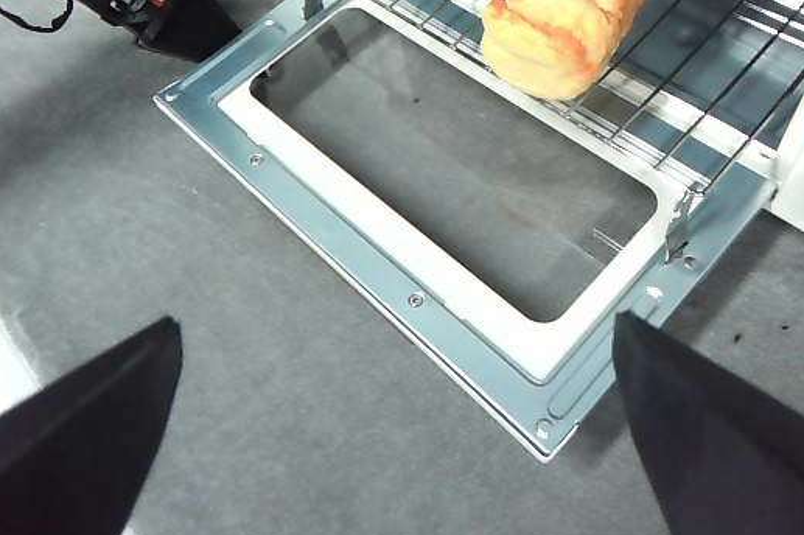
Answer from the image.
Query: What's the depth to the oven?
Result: 0.382 m
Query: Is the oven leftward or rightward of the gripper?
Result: right
